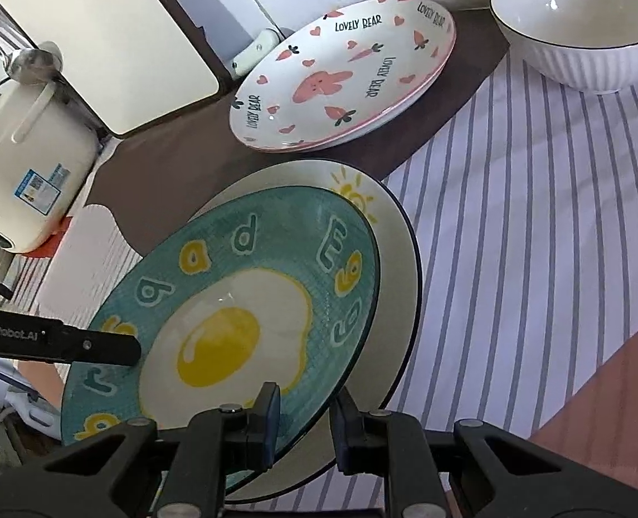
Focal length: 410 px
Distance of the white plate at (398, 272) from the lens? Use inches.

6.3 in.

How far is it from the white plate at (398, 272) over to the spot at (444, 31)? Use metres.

About 0.219 m, straight-line.

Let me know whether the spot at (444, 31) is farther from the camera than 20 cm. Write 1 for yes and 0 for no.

1

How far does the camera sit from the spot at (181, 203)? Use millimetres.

I'd say 375 mm.

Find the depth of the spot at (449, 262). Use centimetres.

About 20.8 cm.

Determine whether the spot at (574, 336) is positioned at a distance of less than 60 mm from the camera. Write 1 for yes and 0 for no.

0

